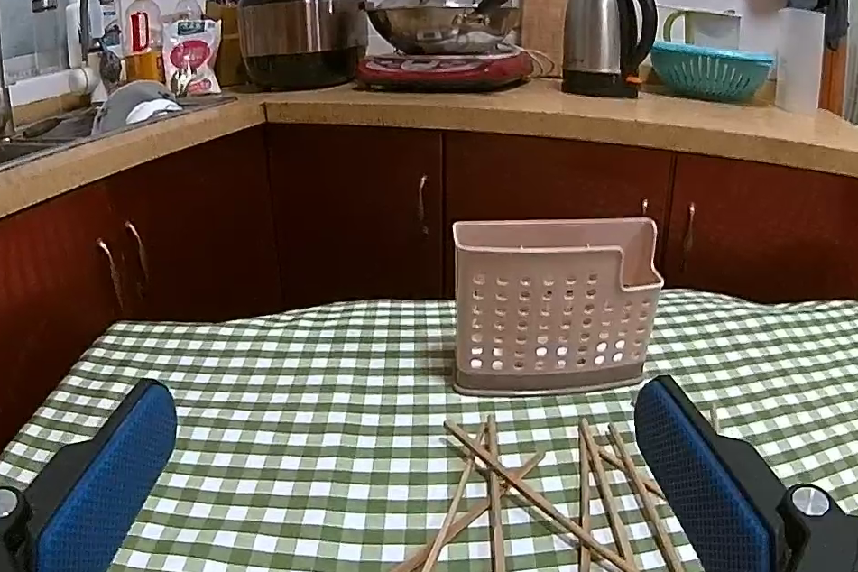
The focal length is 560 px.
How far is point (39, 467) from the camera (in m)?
0.368
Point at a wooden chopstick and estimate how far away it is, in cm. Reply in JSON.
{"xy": [475, 512], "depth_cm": 35.2}
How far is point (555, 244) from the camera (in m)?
0.490
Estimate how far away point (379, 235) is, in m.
0.994
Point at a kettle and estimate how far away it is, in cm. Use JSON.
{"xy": [604, 35], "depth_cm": 90.9}
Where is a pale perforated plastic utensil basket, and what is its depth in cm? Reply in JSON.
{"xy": [554, 299], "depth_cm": 44.4}
